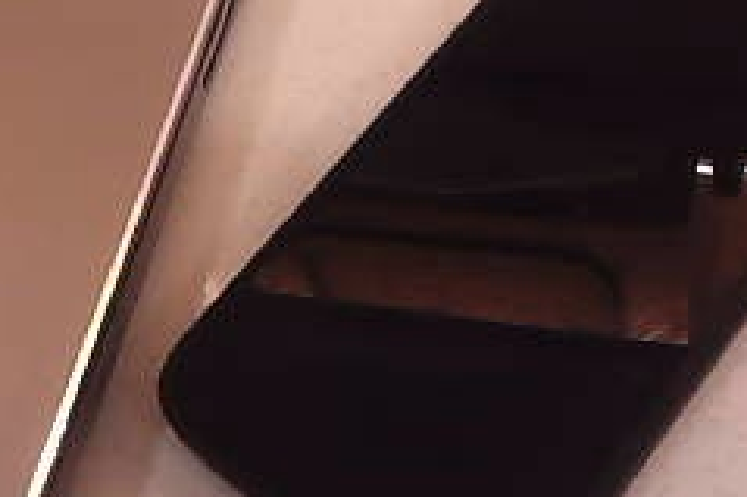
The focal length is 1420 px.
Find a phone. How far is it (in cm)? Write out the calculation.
Pixel: (457, 351)
Opposite edges: (397, 98), (722, 342)
Size in pixels = √((722 - 397)² + (342 - 98)²) = 406 px
True size ≈ 8.0 cm
Depth = focal length × true size / size in pixels = 1420 × 8.0 / 406 = 28.0 cm
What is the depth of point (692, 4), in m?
0.296
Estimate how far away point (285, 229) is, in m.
0.283
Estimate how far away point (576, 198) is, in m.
0.273
